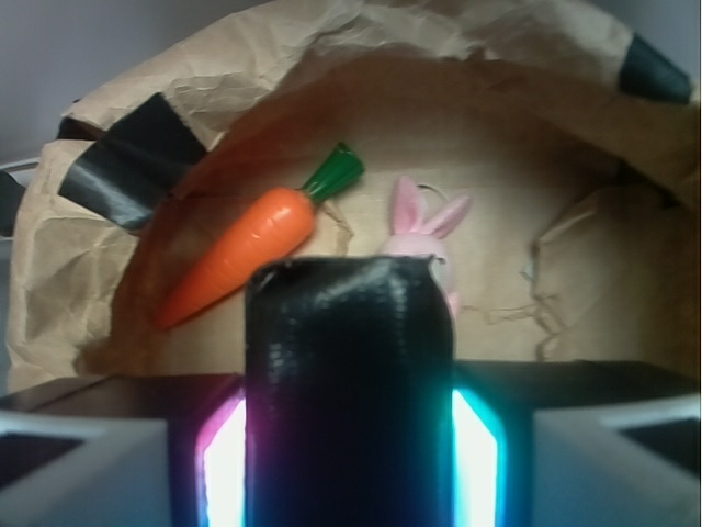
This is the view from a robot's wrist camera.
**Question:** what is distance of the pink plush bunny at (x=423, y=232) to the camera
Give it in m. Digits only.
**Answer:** 0.175

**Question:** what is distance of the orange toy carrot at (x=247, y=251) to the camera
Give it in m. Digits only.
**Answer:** 0.170

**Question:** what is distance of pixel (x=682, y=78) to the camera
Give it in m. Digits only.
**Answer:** 0.075

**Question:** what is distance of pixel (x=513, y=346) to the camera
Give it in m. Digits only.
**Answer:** 0.181

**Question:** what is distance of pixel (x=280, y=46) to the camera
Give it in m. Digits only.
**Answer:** 0.103

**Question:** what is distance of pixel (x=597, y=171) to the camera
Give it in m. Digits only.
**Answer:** 0.180

